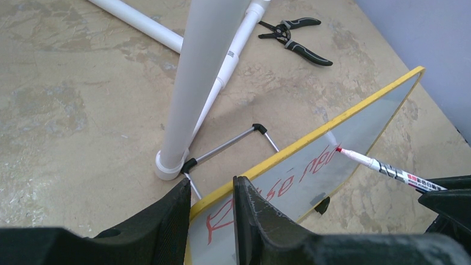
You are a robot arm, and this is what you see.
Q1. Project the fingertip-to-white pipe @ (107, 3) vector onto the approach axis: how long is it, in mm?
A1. 340

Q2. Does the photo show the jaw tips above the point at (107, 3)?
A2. No.

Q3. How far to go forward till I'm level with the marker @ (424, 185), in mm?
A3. 41

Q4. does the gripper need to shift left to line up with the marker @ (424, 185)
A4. No.

